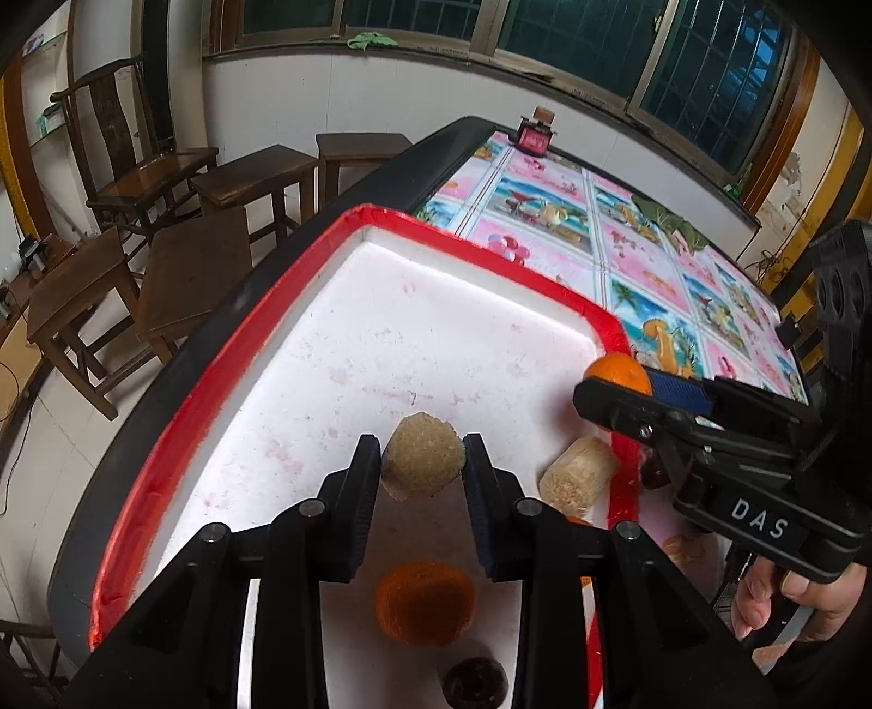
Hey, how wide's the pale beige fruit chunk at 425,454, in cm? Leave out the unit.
2.6
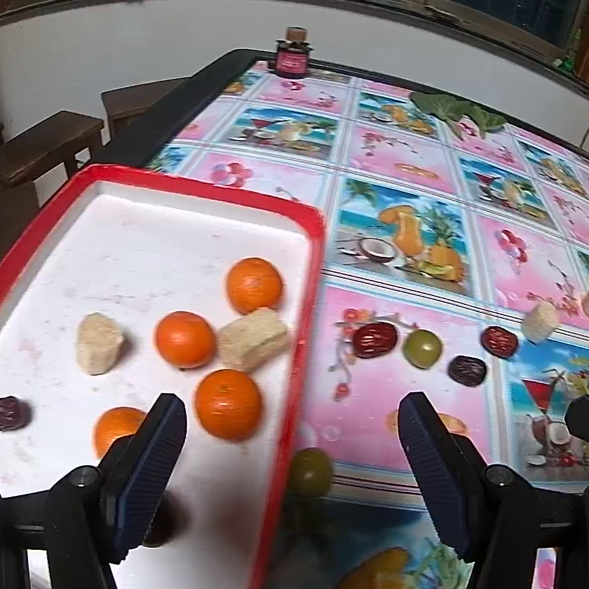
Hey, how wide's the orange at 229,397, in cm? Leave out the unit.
3.4
